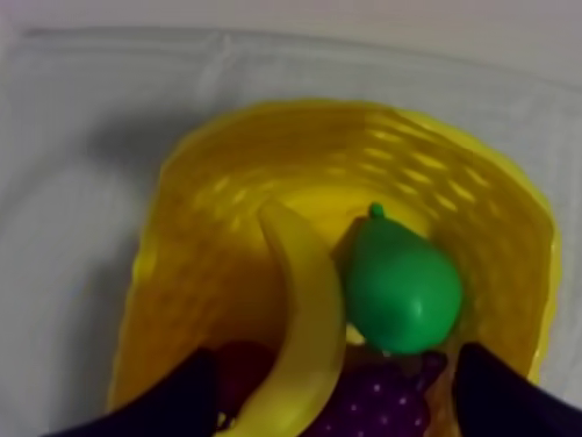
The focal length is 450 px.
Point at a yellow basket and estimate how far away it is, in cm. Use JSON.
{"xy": [485, 198], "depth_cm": 19.6}
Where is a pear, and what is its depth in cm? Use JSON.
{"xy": [402, 291], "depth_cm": 21.6}
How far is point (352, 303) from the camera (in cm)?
22.5
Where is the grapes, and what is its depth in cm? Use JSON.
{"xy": [381, 405], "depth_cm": 20.8}
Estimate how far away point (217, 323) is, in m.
0.235
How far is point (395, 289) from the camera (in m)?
0.217
